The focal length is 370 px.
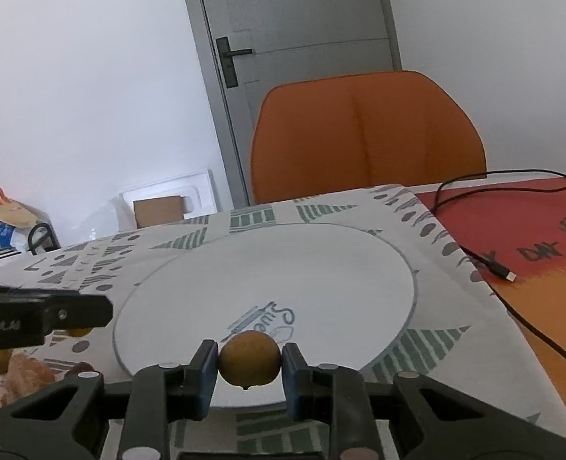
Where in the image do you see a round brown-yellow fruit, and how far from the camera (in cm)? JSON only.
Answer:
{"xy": [250, 358], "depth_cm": 12.0}

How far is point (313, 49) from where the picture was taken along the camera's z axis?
58.99 inches

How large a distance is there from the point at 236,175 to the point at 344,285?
57.76 inches

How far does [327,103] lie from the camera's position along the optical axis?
72.5 centimetres

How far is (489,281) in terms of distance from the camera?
0.271 metres

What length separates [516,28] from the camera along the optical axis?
27.52 inches

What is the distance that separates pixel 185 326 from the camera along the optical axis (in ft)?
0.865

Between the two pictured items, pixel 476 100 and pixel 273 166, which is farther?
pixel 476 100

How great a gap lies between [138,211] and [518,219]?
64.07 inches

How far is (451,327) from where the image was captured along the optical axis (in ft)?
0.736

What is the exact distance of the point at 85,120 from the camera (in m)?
1.546

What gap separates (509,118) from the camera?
870mm

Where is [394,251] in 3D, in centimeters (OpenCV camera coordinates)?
(7.9, 1.5, 25.7)

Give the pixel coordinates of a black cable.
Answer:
(540,330)

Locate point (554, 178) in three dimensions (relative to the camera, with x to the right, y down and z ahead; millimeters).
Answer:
(419, -89, 456)

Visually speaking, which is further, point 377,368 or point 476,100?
point 476,100

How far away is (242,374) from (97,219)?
5.460 feet

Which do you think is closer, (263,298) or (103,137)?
(263,298)

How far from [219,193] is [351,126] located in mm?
1083

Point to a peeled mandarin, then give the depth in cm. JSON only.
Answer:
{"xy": [6, 380], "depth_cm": 22.4}
